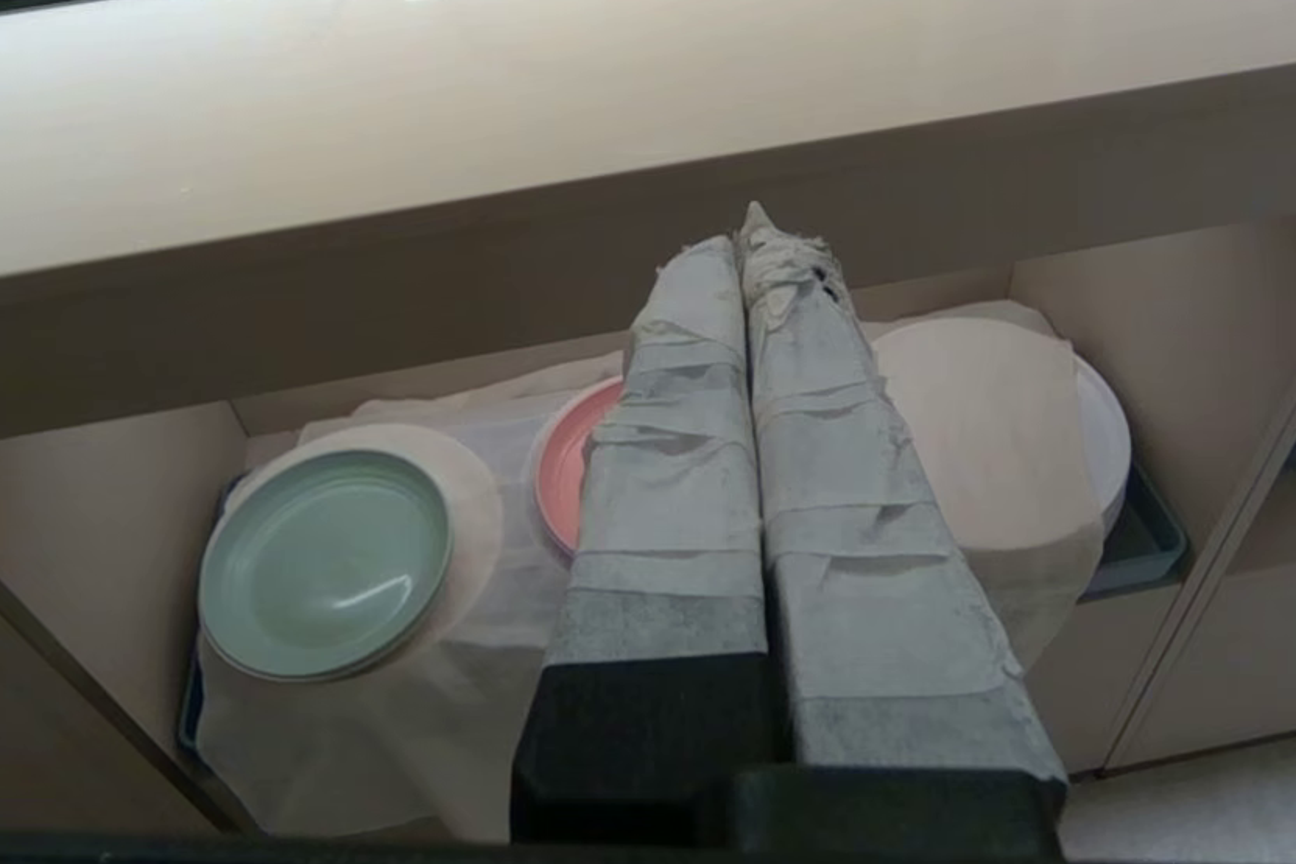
I'm about to grab the mint-green plate. How wide is it?

186 mm

The mint-green plate is how far from the camera?

764 mm

